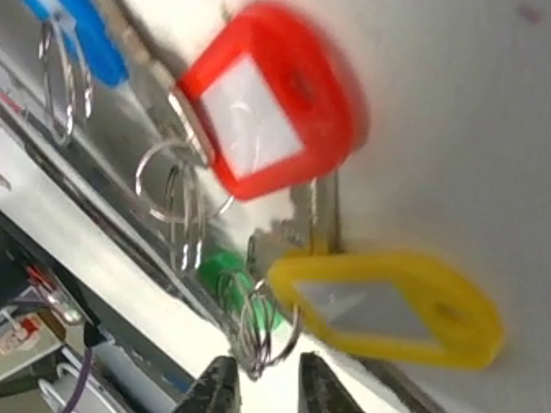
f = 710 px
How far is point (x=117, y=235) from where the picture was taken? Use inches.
9.3 in
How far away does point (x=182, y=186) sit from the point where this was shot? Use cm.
13.9 cm
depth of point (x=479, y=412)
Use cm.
11.3 cm
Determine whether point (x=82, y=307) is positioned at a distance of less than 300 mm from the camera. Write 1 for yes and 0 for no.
0
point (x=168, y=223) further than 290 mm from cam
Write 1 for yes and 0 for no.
0
